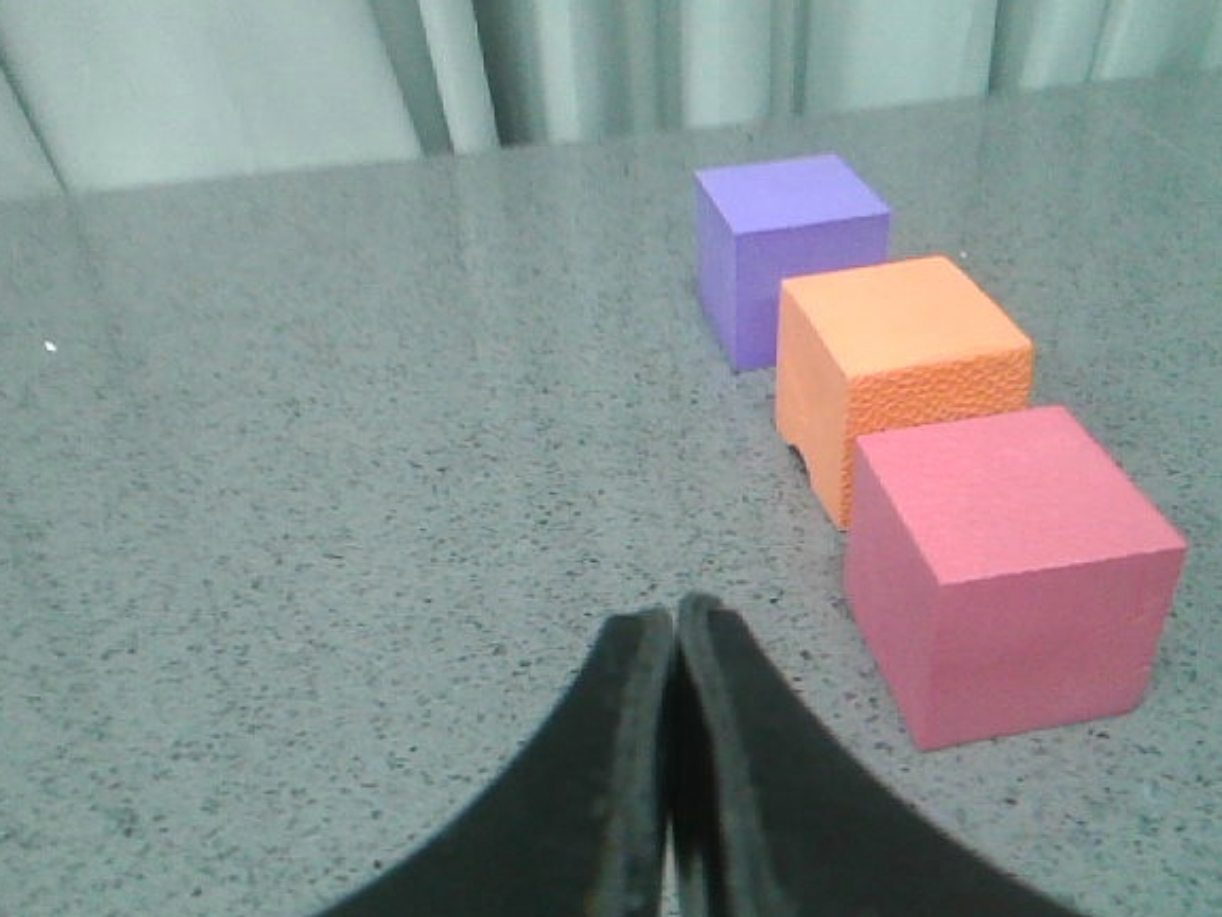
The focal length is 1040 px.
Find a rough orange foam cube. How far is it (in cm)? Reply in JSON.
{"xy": [887, 347], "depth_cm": 31.1}
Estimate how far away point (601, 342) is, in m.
0.435
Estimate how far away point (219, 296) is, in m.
0.483
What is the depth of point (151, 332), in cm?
45.9
